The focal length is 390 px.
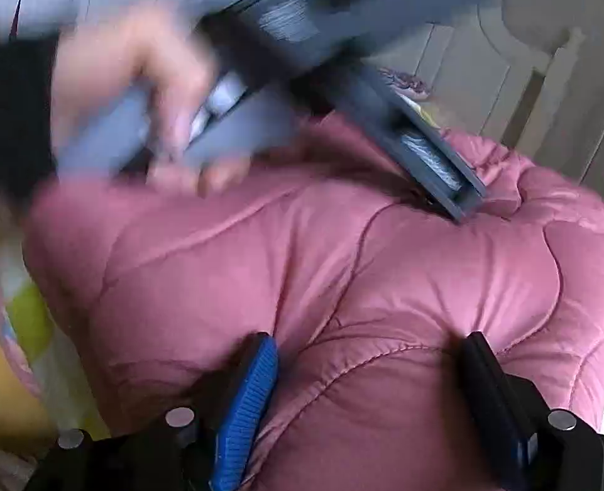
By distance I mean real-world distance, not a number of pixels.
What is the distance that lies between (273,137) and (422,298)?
0.272ft

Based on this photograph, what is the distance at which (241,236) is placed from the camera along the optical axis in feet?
0.425

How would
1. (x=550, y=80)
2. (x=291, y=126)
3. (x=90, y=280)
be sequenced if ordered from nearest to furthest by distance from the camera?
(x=90, y=280) → (x=291, y=126) → (x=550, y=80)

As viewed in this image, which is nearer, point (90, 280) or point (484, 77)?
point (90, 280)

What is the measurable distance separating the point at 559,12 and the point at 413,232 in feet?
4.533

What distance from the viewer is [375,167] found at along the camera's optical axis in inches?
6.32

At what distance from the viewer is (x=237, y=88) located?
133mm

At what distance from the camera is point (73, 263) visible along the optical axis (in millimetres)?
118

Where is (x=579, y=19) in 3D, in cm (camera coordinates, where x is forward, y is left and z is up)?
(88.4, -88.5, 77.7)

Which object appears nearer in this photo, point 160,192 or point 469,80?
point 160,192

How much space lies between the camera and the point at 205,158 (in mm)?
140

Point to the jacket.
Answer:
(235, 263)

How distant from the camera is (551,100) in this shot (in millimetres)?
1027

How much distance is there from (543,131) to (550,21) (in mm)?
407

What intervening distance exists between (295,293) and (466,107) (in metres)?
1.382

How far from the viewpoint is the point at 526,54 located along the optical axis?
1.046m

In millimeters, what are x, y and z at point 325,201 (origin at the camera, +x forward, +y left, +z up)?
(142, -8, 16)

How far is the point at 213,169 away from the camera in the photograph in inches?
5.65
